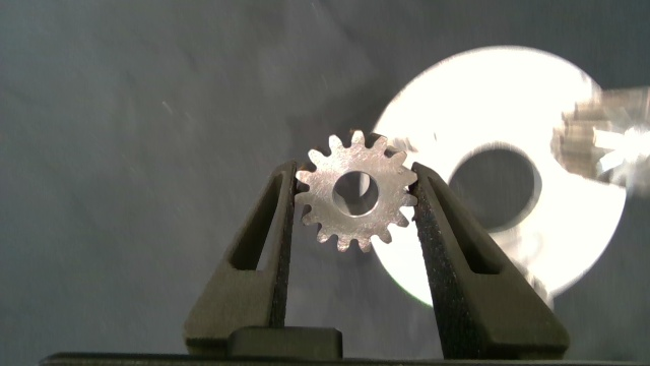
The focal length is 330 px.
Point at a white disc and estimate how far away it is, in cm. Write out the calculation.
Position in the image: (485, 102)
Opposite edges: (435, 65), (616, 226)
Span in pixels = √((616 - 435)² + (226 - 65)²) = 242 px
Actual span ≈ 12.8 cm
Depth = focal length × actual span / span in pixels = 330 × 12.8 / 242 = 17.5 cm
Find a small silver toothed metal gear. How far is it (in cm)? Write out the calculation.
Position in the image: (376, 161)
Opposite edges: (355, 130), (355, 240)
Span in pixels = 240 - 130 = 110 px
Actual span ≈ 3.7 cm
Depth = focal length × actual span / span in pixels = 330 × 3.7 / 110 = 11.1 cm
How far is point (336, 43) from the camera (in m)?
0.164
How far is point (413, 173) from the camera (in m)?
0.110
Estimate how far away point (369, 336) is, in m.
0.193
